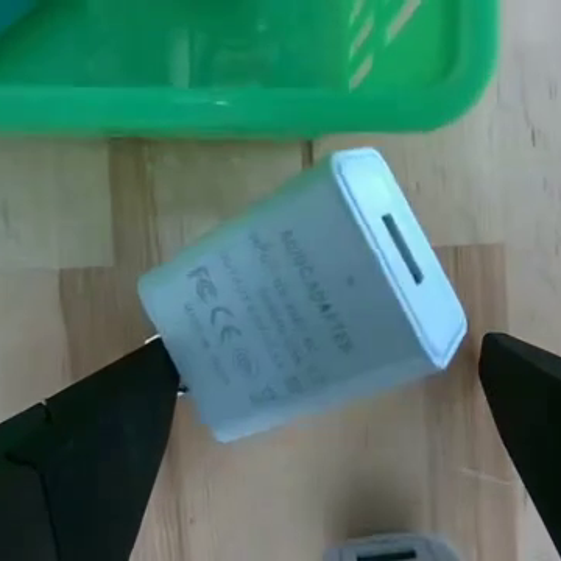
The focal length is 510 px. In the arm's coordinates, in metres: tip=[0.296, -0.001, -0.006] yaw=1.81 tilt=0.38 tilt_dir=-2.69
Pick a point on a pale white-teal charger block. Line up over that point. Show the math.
Pale white-teal charger block: pixel (299, 298)
Going straight down, the gripper lands at: (343, 364)
Error right in the picture ≈ -0.008 m
Error up in the picture ≈ 0.014 m
Picture right, in the arm's axes = (cos(yaw), sin(yaw)) = (cos(1.81), sin(1.81)) = (-0.237, 0.972)
Picture up, in the arm's axes = (-sin(yaw), cos(yaw)) = (-0.972, -0.237)
Move = error right × picture right + error up × picture up = -0.008 × (-0.237, 0.972) + 0.014 × (-0.972, -0.237) = (-0.012, -0.011) m
Goal = tip + move = (0.296, -0.001) + (-0.012, -0.011) = (0.284, -0.012) m
Distance to move = √((-0.012)² + (-0.011)²) = 0.016 m
Lined up before moving (within 0.02 m)? 0.016 < 0.02, so yes
